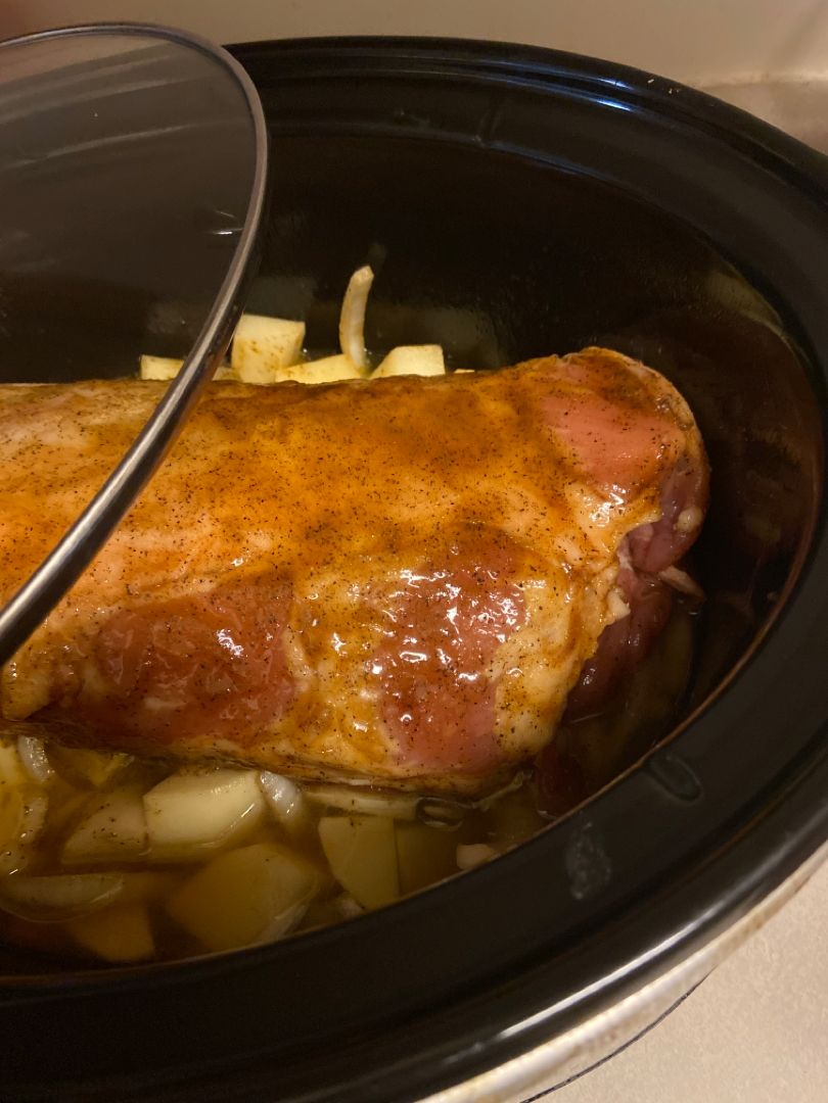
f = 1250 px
Is the sliced white onion at 363,801 more in the foreground than the onion slice at 356,317? -> yes
Is the diced potato at 245,897 more in the foreground than the surface at 287,301? -> yes
Is the surface at 54,694 more in the foreground than the surface at 347,182? -> yes
Say the depth of the surface at 760,285. -> approximately 33.8 centimetres
